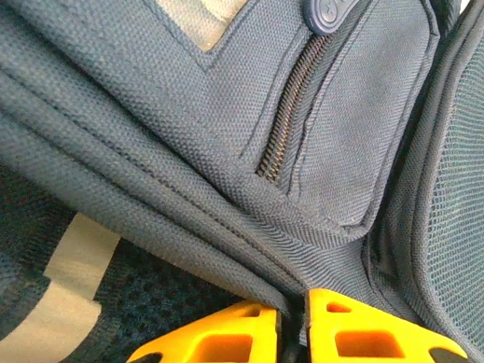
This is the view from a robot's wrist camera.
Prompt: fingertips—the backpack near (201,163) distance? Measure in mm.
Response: 45 mm

